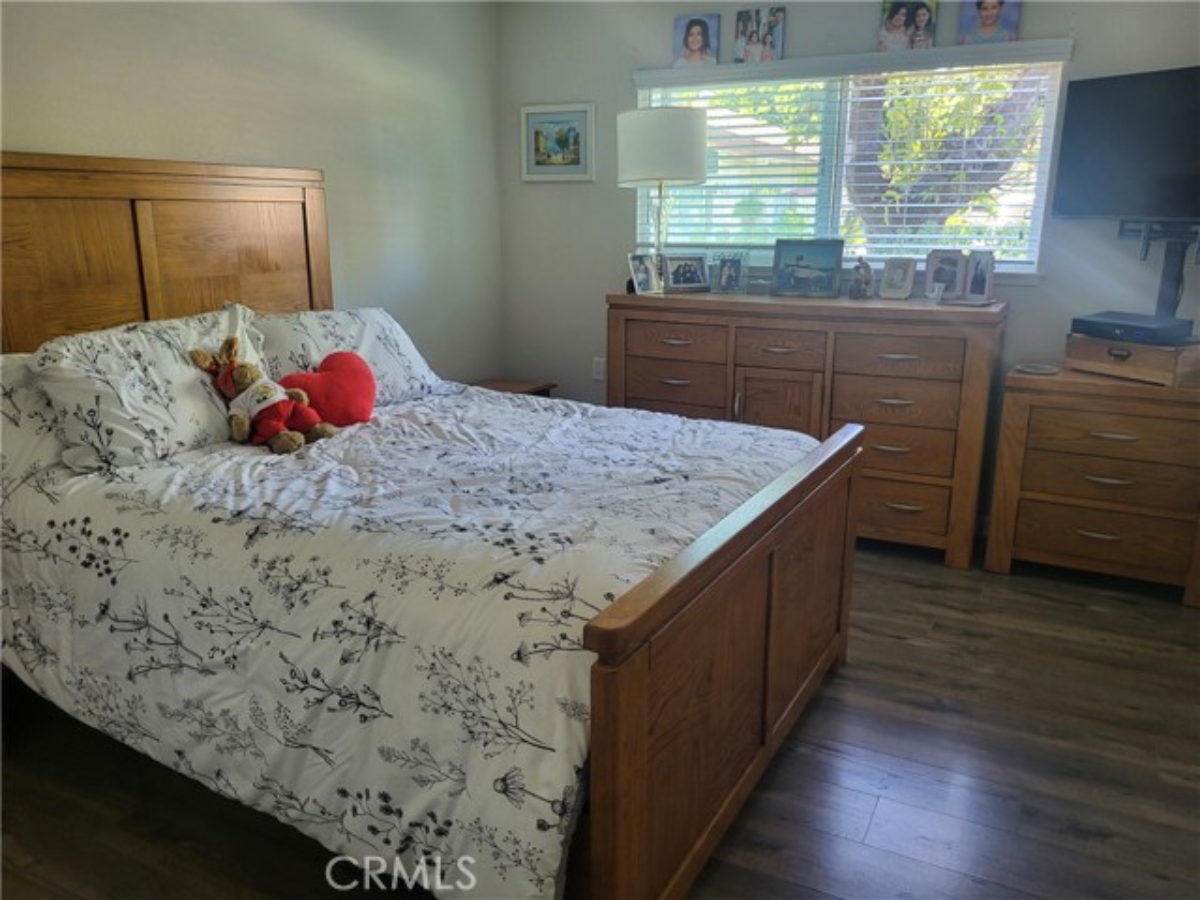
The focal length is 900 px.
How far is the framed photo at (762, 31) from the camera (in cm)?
398.6
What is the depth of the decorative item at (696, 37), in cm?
412.7
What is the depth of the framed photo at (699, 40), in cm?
412.7
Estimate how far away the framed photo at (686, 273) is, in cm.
419.7
